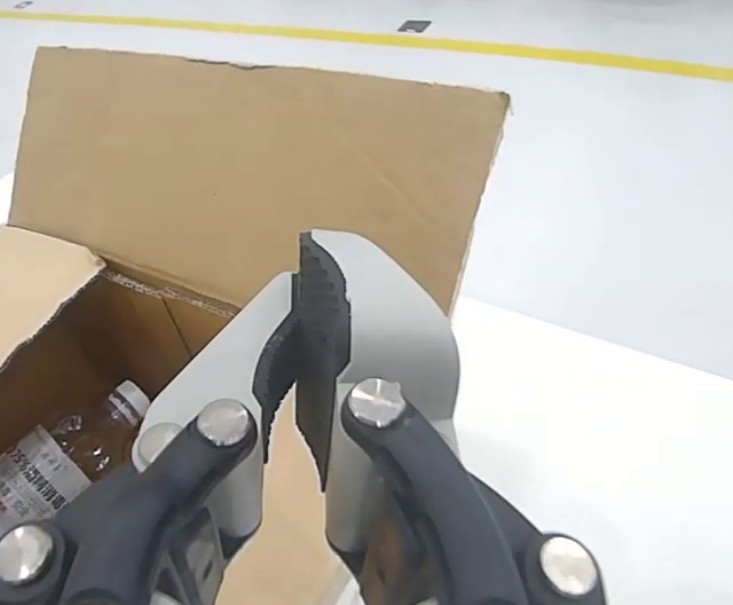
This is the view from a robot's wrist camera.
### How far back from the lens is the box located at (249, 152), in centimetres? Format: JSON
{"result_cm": 26.0}

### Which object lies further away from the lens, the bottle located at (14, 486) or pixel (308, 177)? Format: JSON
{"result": "bottle located at (14, 486)"}

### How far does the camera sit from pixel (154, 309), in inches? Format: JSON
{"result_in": 12.3}

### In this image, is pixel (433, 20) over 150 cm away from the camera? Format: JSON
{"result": true}

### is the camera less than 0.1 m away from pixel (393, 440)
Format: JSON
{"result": true}

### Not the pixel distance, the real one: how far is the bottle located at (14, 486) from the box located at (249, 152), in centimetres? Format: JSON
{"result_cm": 26.2}

